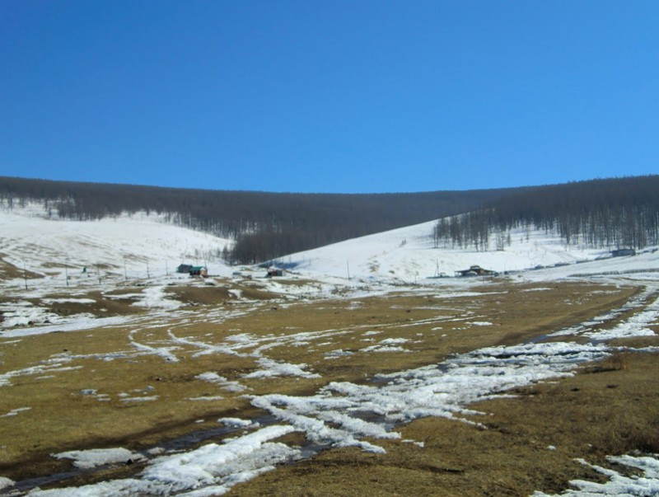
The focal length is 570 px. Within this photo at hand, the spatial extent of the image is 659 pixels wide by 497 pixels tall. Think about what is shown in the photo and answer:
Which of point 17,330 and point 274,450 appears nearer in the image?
point 274,450

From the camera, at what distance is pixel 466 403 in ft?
51.1

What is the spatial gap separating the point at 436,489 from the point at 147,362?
69.3 feet

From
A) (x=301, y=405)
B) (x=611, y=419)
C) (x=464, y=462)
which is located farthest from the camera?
(x=301, y=405)

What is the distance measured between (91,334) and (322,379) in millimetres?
29866

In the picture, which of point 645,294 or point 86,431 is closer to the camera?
point 86,431

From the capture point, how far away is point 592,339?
1096 inches

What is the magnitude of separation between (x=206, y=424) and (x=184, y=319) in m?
44.2

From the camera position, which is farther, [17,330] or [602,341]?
[17,330]

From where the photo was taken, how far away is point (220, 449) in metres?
11.8

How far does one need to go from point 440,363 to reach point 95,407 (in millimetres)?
13006

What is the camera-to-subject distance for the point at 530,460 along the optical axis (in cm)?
1056

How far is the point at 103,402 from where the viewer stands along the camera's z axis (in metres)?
17.8

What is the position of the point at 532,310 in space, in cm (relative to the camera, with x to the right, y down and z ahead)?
(1855, 564, 5247)

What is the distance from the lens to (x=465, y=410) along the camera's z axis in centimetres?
1466

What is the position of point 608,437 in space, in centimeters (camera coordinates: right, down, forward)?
(567, 383, 1167)

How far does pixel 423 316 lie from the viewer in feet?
167

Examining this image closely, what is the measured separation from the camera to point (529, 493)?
8.95m

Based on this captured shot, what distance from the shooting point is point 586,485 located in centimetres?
913

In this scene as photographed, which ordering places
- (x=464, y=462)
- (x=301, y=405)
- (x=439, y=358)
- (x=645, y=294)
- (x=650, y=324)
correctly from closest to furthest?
(x=464, y=462), (x=301, y=405), (x=439, y=358), (x=650, y=324), (x=645, y=294)

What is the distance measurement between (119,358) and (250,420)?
55.5 feet

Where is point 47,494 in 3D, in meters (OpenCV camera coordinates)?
(-4.76, 4.14, 9.70)

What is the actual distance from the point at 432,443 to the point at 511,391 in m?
5.86
